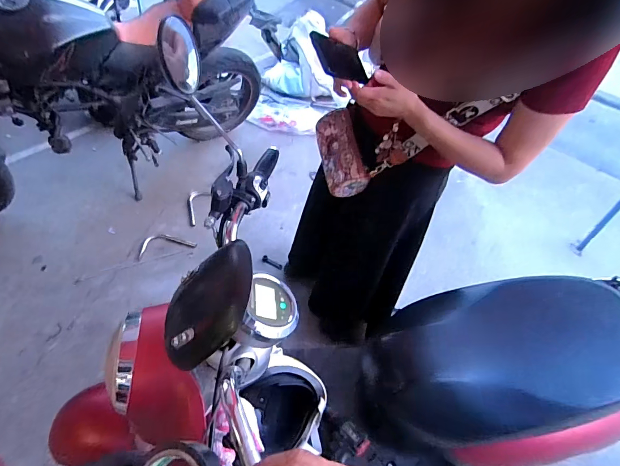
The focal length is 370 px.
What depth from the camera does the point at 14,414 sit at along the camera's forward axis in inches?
45.32

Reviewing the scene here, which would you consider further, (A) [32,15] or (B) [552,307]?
(A) [32,15]

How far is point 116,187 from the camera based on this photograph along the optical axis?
5.523 ft

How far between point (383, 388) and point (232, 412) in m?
0.488

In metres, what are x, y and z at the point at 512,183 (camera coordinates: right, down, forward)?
(1.038, -0.247, 1.996)

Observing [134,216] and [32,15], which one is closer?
[32,15]

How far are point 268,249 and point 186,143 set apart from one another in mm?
712

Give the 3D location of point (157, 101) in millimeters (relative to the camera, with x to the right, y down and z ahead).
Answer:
(-644, -550, 1532)

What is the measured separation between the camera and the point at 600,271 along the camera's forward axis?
68.24 inches

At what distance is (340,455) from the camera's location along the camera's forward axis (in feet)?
3.065

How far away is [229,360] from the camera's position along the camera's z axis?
537 mm

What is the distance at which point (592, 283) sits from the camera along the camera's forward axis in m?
0.843

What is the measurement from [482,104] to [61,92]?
135.3 centimetres

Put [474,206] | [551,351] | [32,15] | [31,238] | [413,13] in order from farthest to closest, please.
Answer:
[474,206] > [31,238] > [32,15] > [551,351] > [413,13]

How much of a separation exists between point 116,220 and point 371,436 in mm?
1400

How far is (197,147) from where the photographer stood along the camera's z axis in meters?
1.922

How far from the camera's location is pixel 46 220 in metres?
1.588

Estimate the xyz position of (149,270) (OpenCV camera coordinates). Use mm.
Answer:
(-719, 168, 1587)

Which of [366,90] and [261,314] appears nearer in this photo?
[261,314]

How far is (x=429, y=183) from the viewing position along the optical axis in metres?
0.911

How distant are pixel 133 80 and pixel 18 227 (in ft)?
2.834

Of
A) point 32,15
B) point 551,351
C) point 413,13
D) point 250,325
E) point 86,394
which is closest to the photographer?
point 250,325

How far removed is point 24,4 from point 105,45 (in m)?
0.264
